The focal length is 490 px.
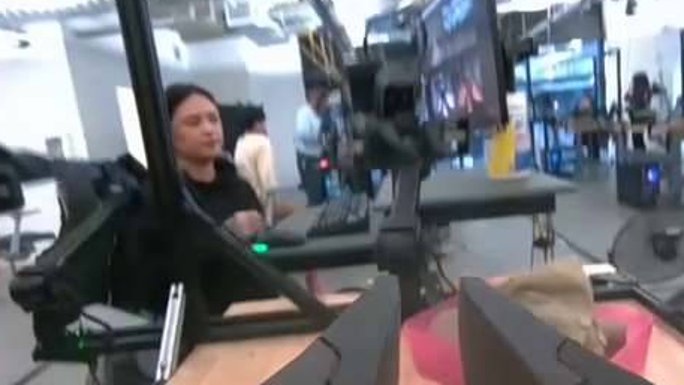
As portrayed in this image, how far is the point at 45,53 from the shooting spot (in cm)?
467.9

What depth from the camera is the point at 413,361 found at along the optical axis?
65.0 cm

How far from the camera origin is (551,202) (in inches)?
41.43

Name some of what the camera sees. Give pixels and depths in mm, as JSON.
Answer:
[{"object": "tan hat", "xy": [554, 301], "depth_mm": 555}]

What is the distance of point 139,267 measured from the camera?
0.89m

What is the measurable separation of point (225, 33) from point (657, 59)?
4452 mm

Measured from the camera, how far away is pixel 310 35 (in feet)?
16.60

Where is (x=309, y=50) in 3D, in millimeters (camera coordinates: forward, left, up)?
(5082, 322, 1453)

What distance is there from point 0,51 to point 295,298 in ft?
16.15

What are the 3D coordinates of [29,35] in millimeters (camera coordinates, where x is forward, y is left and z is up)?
(4638, 2771, 1395)

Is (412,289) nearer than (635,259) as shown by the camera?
Yes

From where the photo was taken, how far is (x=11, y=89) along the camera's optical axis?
460.0 cm

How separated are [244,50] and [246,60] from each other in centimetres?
10.3

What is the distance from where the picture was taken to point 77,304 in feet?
2.83

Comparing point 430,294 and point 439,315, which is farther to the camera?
point 430,294

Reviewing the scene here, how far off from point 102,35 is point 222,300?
488.2 centimetres

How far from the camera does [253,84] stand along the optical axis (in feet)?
16.88

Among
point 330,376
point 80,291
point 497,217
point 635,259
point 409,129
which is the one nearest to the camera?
point 330,376
